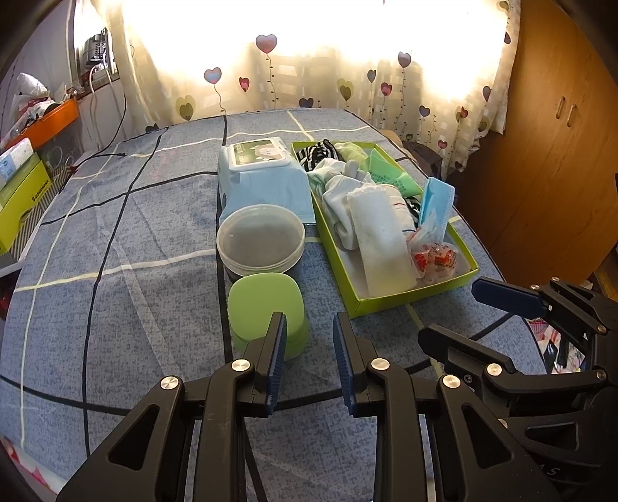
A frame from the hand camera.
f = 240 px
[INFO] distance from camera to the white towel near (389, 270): 20.1 cm.
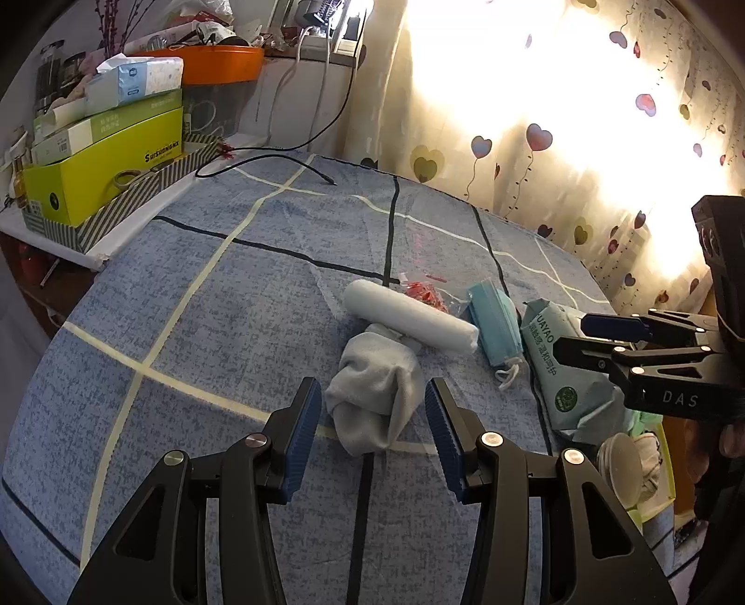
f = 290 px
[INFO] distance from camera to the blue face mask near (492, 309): 25.4 cm.
